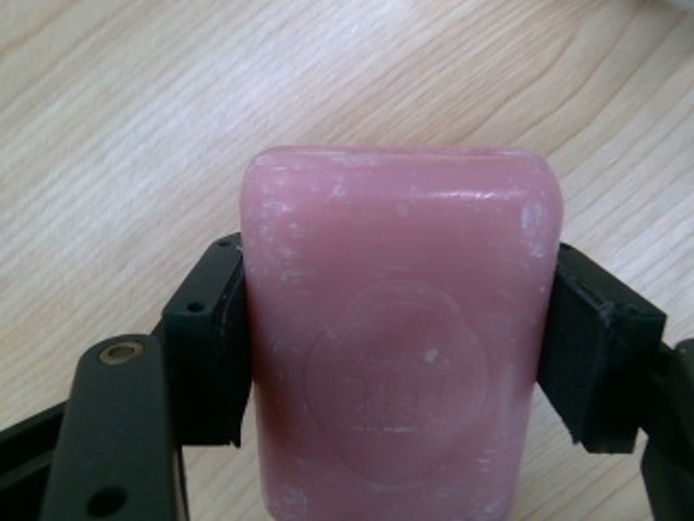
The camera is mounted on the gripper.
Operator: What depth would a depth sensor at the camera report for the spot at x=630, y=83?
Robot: About 5.0 inches
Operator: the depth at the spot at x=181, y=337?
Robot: About 2.7 inches
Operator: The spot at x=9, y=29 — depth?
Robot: About 4.6 inches
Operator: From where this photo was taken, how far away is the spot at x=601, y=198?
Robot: About 5.3 inches
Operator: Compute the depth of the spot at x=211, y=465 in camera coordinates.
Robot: About 5.7 inches
